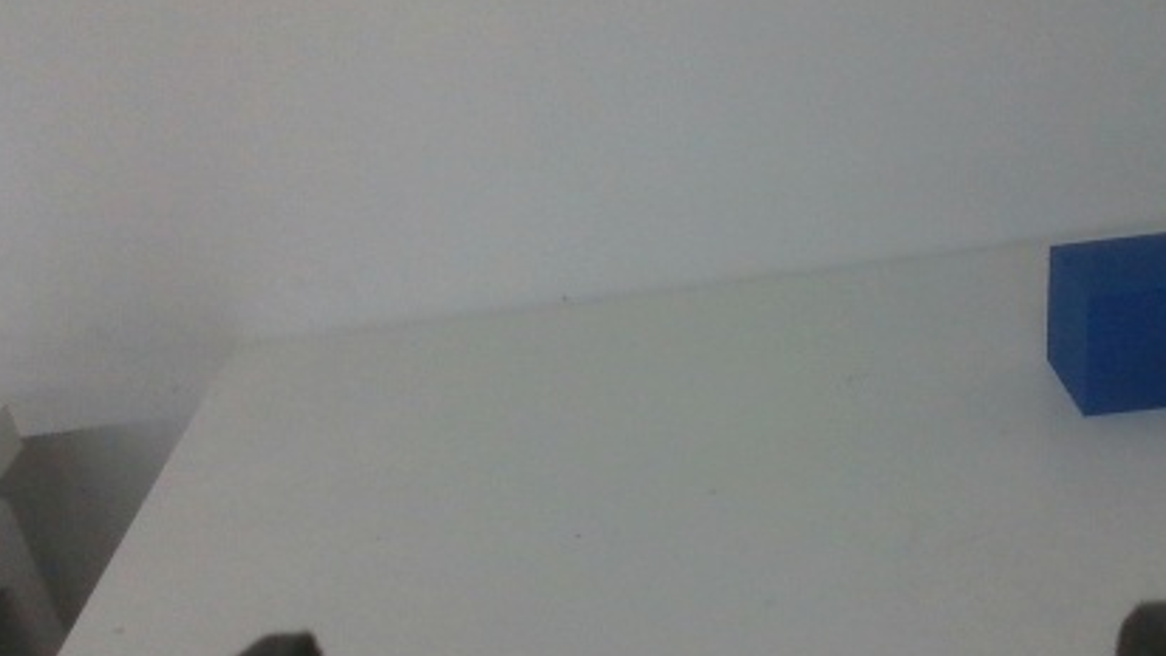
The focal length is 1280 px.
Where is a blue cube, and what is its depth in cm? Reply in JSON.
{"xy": [1136, 295], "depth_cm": 47.0}
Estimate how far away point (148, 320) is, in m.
0.66
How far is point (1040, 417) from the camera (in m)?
0.51
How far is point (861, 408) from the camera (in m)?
0.53
